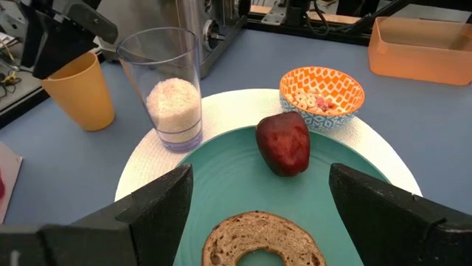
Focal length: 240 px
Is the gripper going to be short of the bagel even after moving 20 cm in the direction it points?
no
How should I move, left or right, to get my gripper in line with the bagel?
My answer: right.
